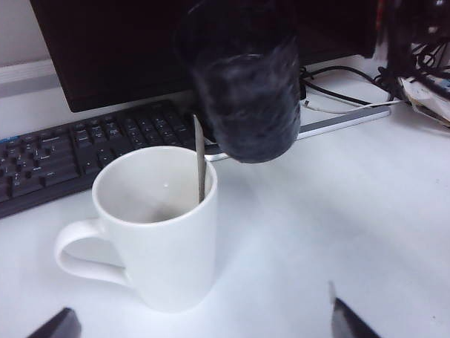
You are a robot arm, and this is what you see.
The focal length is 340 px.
distance left right from fingers to the keyboard @ x=43, y=166? Use a full sentence.
The left-right offset of the keyboard @ x=43, y=166 with respect to the end effector is 21.9 cm to the left.

Robot, is the white cup @ x=156, y=224 under 30 cm from your finger tips? Answer yes or no.
yes

Estimate how much forward motion is left before the fingertips come level with the keyboard @ x=43, y=166. Use a full sentence.
The keyboard @ x=43, y=166 lies ahead of the gripper tips, along the gripper axis, by 29.0 cm.

